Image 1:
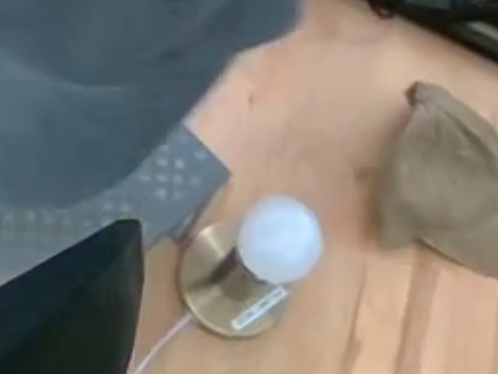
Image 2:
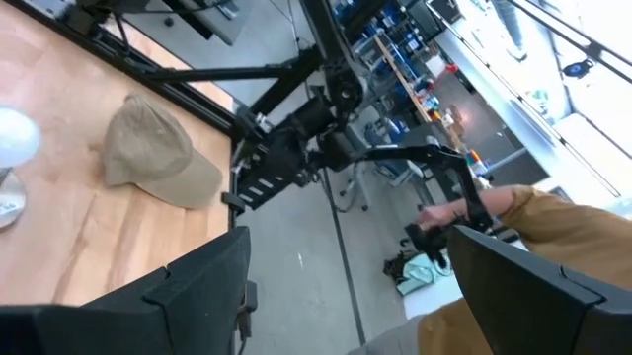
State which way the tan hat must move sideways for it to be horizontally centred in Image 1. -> left
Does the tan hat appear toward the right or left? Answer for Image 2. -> left
